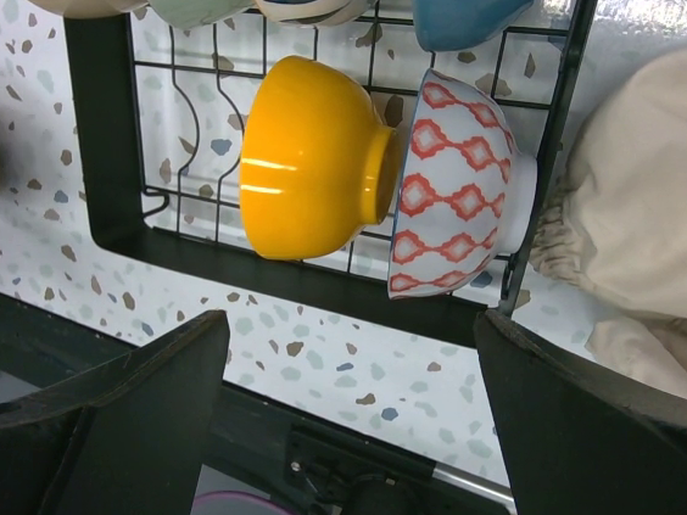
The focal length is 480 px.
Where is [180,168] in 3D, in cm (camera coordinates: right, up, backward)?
(-12.6, 6.9, -37.4)

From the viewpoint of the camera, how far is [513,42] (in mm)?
265

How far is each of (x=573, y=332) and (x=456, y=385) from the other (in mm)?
95

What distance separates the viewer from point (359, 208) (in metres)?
0.24

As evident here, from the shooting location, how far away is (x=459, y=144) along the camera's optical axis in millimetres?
194

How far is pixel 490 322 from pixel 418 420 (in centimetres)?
27.6

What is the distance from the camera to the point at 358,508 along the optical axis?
376 millimetres

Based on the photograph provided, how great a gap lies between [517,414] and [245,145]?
0.537ft

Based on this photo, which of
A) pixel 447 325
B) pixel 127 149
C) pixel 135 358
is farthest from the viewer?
pixel 127 149

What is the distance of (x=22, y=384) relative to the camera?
1.889 ft

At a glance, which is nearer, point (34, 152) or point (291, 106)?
point (291, 106)

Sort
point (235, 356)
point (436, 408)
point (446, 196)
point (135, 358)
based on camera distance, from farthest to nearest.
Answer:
point (235, 356) > point (436, 408) > point (446, 196) > point (135, 358)

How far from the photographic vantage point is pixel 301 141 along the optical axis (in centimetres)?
21.8

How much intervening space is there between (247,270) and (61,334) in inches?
12.18

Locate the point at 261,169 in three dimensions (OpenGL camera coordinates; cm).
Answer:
(-3.7, 4.0, -22.0)

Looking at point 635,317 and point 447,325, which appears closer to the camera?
point 635,317

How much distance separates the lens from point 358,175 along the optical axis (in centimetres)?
23.1

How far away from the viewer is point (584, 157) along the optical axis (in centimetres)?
21.8

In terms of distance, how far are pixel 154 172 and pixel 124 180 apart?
0.139ft

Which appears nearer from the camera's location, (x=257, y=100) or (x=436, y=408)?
(x=257, y=100)

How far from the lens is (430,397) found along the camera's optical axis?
37.3cm

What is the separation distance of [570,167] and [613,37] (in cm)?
7.8

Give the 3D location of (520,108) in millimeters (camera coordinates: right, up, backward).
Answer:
(102, 86, -274)
